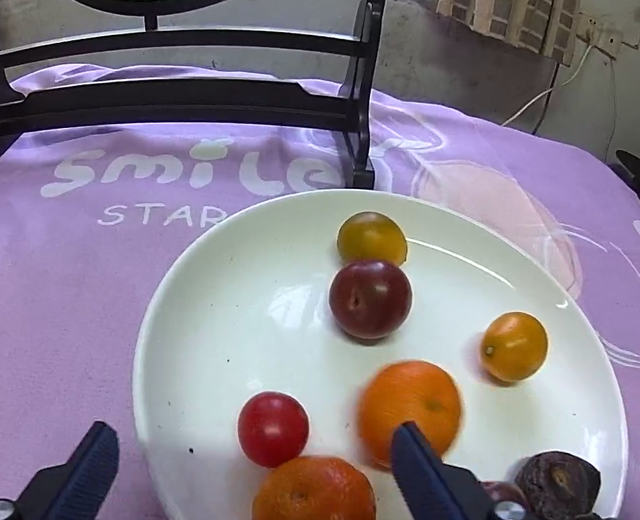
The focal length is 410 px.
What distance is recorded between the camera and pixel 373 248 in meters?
0.229

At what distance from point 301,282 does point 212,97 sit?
19.2cm

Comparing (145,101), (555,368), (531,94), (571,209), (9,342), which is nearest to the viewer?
(9,342)

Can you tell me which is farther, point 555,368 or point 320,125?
point 320,125

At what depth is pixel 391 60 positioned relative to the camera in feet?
2.954

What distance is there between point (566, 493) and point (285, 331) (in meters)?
0.161

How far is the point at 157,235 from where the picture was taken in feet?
0.795

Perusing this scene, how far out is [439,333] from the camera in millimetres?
226

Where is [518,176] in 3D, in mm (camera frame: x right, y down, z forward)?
(204, -90, 383)

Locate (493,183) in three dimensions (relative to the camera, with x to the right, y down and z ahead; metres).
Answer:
(0.164, -0.075, 0.360)

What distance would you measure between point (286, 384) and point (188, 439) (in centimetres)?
5.4

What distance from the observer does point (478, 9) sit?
0.637m

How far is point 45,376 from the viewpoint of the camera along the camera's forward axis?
0.533 feet

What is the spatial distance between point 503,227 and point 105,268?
295 mm

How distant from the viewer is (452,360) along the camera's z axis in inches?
8.43

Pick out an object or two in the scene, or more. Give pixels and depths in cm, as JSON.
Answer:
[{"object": "plum", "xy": [370, 299], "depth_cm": 19.4}, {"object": "red tomato", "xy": [273, 428], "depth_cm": 14.4}, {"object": "round painting", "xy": [159, 102], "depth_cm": 31.6}, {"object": "white plate", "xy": [193, 296], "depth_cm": 19.0}]

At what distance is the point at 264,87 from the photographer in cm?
32.3

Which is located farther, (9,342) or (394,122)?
(394,122)
